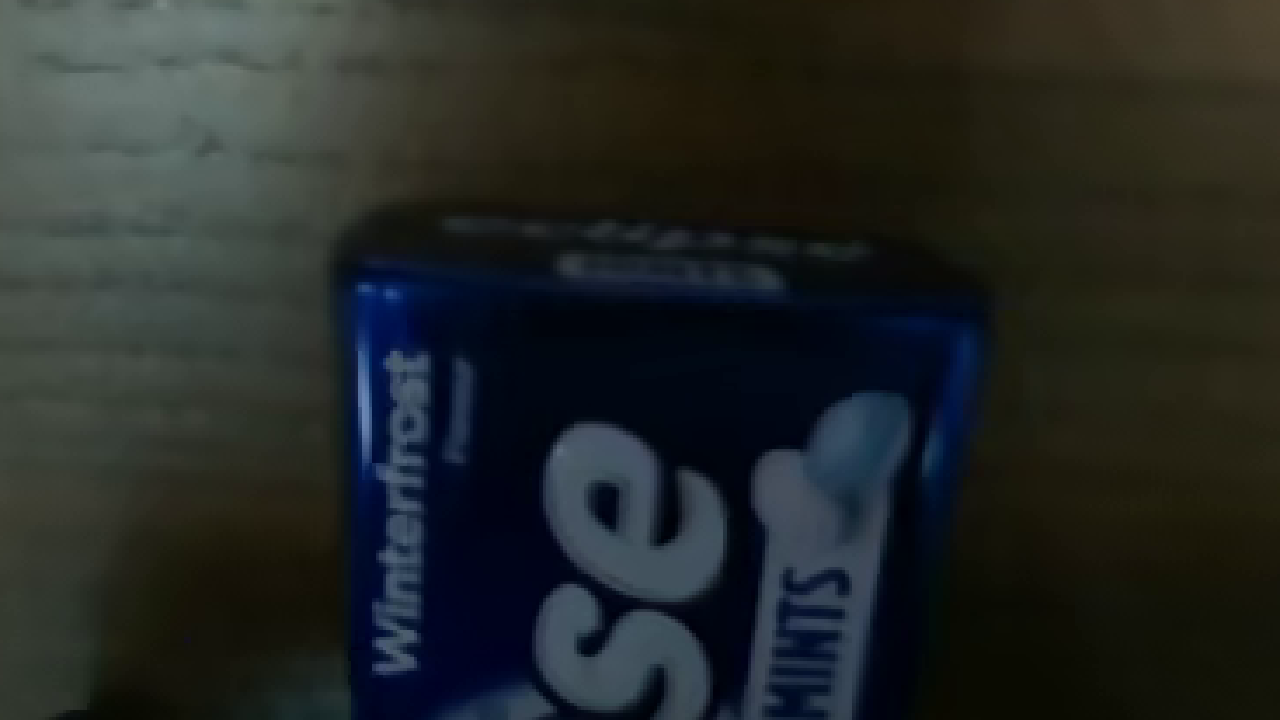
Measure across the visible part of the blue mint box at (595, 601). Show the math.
Real size ~ 3.6 cm
Edge pixels: (353, 601), (926, 601)
Size in the image = 926 - 353 = 573 px
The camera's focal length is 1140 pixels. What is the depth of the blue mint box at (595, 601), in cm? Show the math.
Distance from the camera = focal length * real size / size in the image = 1140 * 3.6 / 573 = 7.2 cm
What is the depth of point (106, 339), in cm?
8.8
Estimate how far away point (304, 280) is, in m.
0.087
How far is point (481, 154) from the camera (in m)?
0.084
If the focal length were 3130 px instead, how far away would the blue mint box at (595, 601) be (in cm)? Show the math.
Distance from the camera = focal length * real size / size in the image = 3130 * 3.6 / 573 = 19.7 cm
